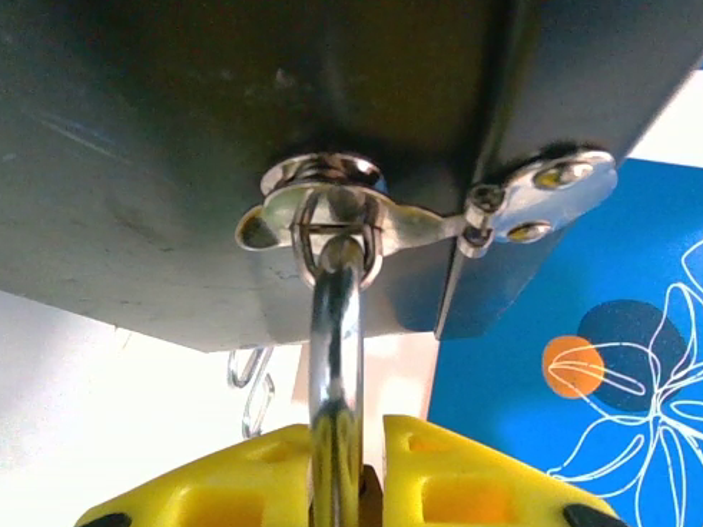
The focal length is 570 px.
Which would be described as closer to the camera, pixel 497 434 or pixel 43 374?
pixel 43 374

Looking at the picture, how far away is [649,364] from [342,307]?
0.586m

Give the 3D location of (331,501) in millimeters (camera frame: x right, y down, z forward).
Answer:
(-2, 27, 65)

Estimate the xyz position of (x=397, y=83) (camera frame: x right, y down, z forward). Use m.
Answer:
(0.005, -0.019, 0.058)

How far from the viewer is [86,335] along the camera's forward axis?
192 mm

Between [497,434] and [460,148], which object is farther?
[497,434]

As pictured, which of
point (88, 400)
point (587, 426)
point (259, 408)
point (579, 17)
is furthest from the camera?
point (587, 426)

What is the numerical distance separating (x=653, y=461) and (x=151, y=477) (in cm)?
48.7

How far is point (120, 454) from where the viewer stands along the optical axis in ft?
0.758

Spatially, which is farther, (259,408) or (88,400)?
(259,408)

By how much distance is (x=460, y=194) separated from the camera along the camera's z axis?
0.078m

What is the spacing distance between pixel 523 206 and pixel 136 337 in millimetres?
190

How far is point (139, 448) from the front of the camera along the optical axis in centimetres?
24.6

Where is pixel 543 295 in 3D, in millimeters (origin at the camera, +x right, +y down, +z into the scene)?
(198, 33, 589)

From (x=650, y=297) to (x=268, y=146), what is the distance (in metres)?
0.600

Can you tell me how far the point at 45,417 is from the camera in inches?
7.00

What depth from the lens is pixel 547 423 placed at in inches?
22.32

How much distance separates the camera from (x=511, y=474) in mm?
73

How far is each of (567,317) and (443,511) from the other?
552mm

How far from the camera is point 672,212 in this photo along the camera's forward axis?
58.9 cm

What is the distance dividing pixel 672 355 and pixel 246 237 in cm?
59.4

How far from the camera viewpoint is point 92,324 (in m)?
0.194

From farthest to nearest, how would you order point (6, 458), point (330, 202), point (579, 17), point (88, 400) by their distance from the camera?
1. point (88, 400)
2. point (6, 458)
3. point (330, 202)
4. point (579, 17)
